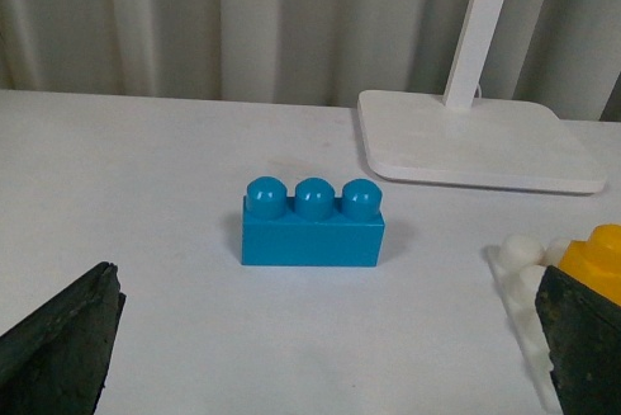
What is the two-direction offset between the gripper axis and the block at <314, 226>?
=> 1.5 centimeters right, 11.8 centimeters down
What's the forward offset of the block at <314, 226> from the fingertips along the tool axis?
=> 19.3 centimeters
